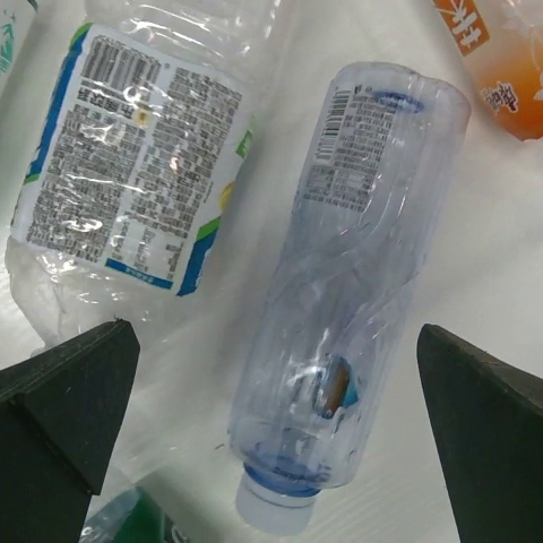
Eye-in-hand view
Query: With the gripper camera fixed, should the bottle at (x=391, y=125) be shifted right or left to centre it horizontally?
Result: Left.
Query: Does 3 cm of forward motion overshoot the bottle, in terms of where the gripper's fingertips end up?
Result: Nope.
